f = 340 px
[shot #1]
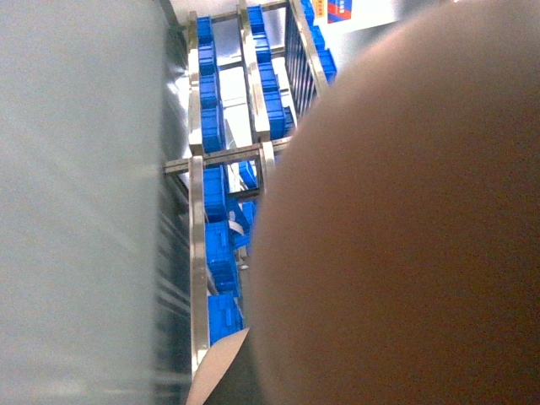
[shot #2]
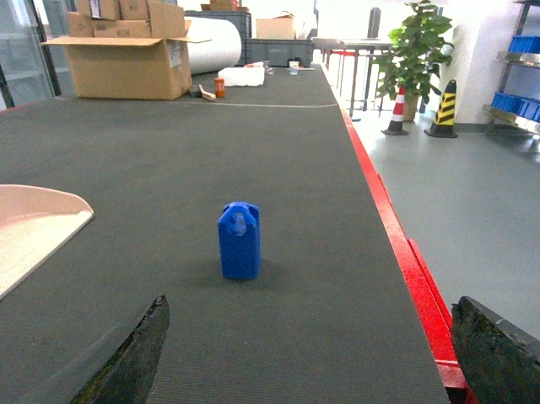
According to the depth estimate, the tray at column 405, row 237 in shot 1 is 5.4 cm from the camera.
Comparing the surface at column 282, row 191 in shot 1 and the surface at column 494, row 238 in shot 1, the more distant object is the surface at column 282, row 191 in shot 1.
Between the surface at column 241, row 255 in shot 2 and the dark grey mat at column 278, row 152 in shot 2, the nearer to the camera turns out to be the surface at column 241, row 255 in shot 2.
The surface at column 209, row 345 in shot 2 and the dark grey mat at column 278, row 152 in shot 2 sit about 62.1 cm from each other.
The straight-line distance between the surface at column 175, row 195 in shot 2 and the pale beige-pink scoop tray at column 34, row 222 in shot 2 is 22.9 cm.
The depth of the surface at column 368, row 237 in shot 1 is 5.7 cm.
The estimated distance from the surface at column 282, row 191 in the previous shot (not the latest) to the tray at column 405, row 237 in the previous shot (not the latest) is 2.9 cm.
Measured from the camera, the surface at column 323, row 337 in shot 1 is 6.1 cm away.
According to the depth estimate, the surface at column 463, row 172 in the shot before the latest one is 5.3 cm from the camera.
